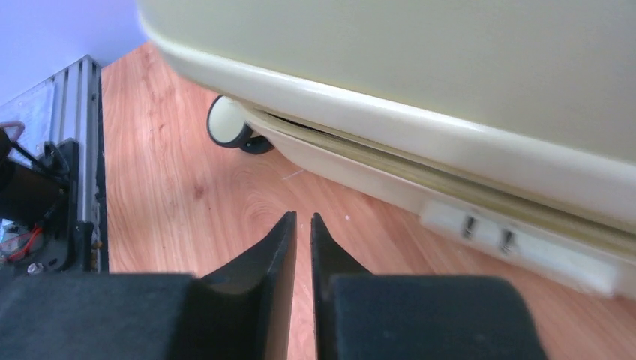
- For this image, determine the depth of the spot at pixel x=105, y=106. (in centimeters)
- Around 47.6 cm
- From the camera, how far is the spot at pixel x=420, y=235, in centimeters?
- Around 24.3 cm
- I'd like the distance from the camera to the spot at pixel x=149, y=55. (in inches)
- Around 19.9 in
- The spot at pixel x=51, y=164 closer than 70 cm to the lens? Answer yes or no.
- Yes
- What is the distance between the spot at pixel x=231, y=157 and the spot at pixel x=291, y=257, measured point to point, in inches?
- Around 9.3 in
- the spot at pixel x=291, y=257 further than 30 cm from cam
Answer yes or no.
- No
